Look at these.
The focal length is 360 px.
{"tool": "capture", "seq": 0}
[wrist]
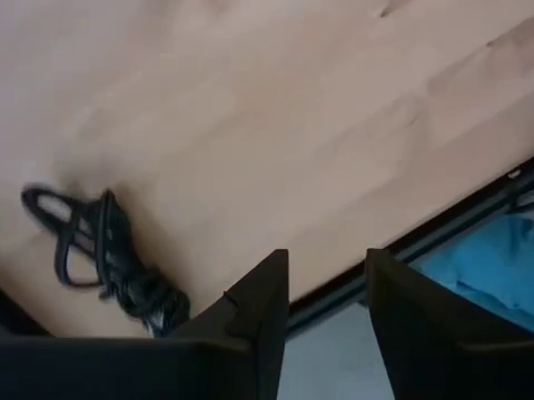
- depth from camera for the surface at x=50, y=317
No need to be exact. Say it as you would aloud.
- Twenty-four centimetres
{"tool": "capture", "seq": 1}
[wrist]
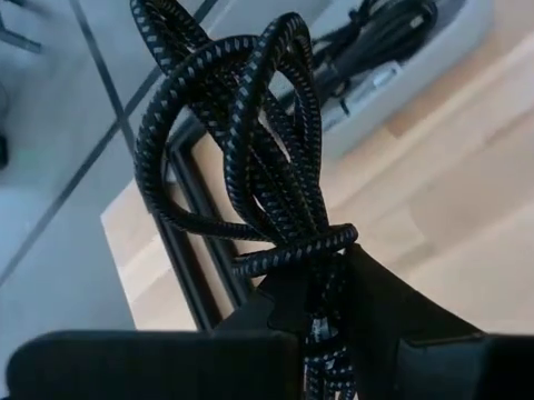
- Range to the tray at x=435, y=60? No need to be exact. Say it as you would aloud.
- Twenty-four centimetres
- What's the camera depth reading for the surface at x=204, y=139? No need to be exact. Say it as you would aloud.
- Forty centimetres
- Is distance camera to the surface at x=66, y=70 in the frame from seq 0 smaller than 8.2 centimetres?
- No
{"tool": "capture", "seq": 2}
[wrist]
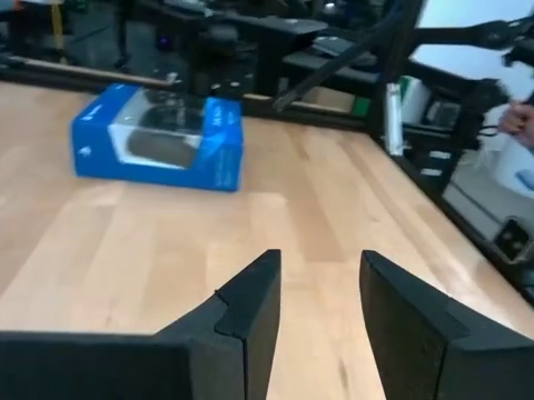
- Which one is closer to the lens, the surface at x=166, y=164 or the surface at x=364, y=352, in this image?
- The surface at x=364, y=352
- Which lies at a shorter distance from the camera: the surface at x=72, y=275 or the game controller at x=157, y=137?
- The surface at x=72, y=275
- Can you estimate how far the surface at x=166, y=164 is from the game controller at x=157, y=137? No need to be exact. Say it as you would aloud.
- Three centimetres
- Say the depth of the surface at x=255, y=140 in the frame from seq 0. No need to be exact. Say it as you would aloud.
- Twenty-two centimetres
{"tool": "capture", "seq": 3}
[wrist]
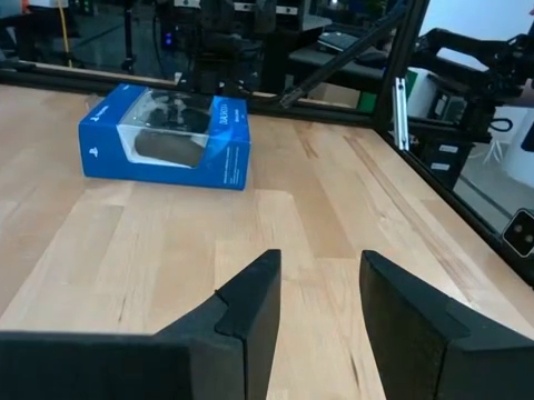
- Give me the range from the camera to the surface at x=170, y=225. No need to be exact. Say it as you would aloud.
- Thirty-six centimetres
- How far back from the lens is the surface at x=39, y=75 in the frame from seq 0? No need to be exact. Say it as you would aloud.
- Nineteen centimetres
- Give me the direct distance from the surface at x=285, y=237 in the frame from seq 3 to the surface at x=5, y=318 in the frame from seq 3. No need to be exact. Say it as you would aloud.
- Twenty-three centimetres
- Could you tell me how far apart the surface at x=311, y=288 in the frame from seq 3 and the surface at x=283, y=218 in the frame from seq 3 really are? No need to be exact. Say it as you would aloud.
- Eleven centimetres
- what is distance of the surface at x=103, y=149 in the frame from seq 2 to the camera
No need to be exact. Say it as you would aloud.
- Forty centimetres
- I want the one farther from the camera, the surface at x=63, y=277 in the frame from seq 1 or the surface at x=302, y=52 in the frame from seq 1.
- The surface at x=63, y=277 in the frame from seq 1
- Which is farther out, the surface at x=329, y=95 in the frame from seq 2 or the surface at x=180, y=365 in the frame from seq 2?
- The surface at x=329, y=95 in the frame from seq 2
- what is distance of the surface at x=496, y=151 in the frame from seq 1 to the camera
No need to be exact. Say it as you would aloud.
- Twenty-four centimetres
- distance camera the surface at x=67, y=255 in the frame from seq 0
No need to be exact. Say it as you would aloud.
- Twenty-two centimetres
